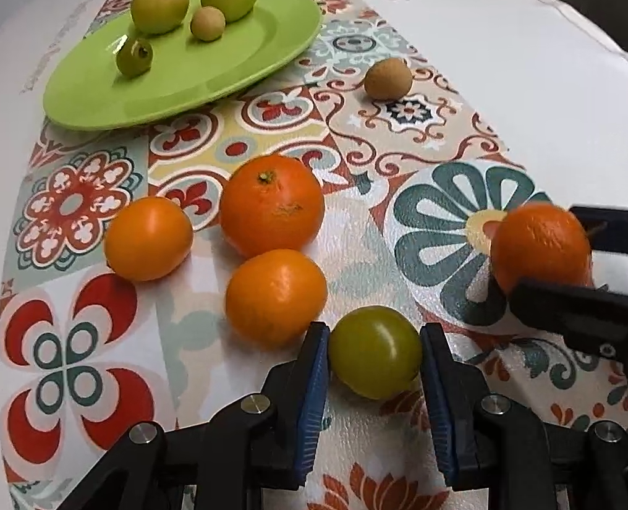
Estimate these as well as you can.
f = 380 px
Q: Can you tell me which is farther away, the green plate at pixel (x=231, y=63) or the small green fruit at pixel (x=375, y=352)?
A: The green plate is deeper.
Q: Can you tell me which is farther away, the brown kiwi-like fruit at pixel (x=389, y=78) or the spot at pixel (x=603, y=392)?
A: The brown kiwi-like fruit at pixel (x=389, y=78) is deeper.
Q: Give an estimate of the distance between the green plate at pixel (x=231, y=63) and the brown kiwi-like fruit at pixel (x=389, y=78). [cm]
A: Roughly 11 centimeters.
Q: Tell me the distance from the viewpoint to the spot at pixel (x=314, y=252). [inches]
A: Around 6 inches.
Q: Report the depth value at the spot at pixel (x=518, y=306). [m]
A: 0.11 meters or so.
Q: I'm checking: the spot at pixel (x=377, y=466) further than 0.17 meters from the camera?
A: no
